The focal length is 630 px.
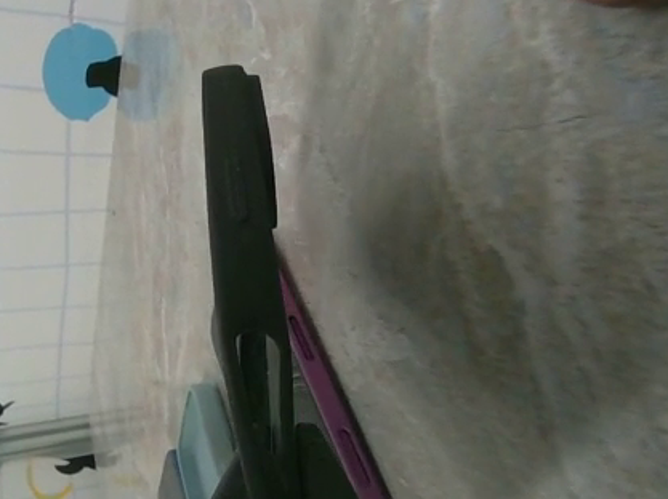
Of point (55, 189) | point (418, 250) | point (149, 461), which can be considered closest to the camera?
point (418, 250)

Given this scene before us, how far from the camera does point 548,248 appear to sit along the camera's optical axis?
0.120m

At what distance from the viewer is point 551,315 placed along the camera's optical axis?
12.1 cm

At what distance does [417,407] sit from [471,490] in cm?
2.4

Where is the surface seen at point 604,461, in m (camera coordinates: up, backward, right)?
(-0.037, -0.114, 0.046)

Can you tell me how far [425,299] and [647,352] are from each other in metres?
0.057

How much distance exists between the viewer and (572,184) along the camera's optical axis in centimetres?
11.5

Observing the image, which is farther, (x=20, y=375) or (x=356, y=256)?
(x=20, y=375)

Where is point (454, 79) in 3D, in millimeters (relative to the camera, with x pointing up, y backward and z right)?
(37, -139, 26)

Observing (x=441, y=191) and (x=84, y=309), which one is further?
(x=84, y=309)

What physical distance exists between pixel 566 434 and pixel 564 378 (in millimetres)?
10

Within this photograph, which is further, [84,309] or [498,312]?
[84,309]

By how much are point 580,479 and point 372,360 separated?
69 millimetres

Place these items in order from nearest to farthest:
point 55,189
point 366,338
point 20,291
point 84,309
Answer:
point 366,338, point 55,189, point 20,291, point 84,309

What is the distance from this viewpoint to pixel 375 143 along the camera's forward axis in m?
0.168

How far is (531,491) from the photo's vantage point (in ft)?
0.423

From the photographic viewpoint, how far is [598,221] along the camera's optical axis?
0.111 m

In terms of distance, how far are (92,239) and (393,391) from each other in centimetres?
52.7

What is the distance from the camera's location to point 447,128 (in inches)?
5.62

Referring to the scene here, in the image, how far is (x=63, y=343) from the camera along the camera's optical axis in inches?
28.75

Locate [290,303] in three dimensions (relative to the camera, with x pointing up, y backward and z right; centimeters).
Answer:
(-1.9, -22.1, -1.6)

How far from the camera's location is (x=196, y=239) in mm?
321

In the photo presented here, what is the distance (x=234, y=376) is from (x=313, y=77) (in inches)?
5.31
